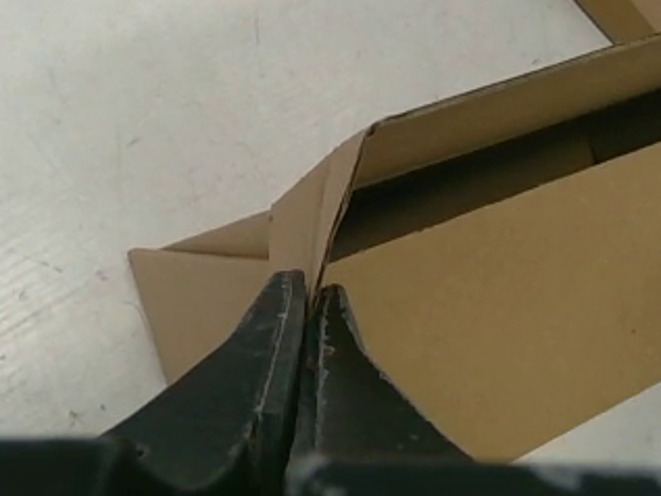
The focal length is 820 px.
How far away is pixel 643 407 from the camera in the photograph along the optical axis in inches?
17.17

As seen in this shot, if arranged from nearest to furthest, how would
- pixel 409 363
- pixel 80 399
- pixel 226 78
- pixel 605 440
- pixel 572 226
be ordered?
pixel 409 363 < pixel 572 226 < pixel 80 399 < pixel 226 78 < pixel 605 440

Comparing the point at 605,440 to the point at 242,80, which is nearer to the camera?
the point at 242,80

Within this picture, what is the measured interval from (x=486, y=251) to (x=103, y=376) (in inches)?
7.52

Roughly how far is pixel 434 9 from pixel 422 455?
374 mm

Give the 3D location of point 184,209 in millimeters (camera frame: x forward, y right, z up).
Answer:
(357, -63, 17)

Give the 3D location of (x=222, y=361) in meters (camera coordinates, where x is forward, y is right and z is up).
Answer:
(0.103, -0.013, -0.014)

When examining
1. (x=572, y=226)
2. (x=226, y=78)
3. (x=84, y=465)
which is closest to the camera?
(x=84, y=465)

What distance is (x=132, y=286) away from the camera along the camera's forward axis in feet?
1.13

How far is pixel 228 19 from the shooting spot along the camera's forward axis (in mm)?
376

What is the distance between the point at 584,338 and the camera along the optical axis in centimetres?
21.8

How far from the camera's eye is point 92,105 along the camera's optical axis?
0.35 metres

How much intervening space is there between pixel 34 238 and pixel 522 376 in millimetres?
212

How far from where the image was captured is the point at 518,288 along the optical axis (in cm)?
21.0

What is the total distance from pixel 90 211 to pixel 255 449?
28.4 centimetres

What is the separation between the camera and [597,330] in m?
0.22

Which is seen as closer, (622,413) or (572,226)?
(572,226)

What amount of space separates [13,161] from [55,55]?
5.0cm

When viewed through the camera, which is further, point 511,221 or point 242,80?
point 242,80

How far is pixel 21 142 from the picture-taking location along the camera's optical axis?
1.100ft

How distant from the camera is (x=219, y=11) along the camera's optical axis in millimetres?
375

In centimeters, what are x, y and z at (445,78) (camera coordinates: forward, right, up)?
(41.6, 5.9, 8.7)
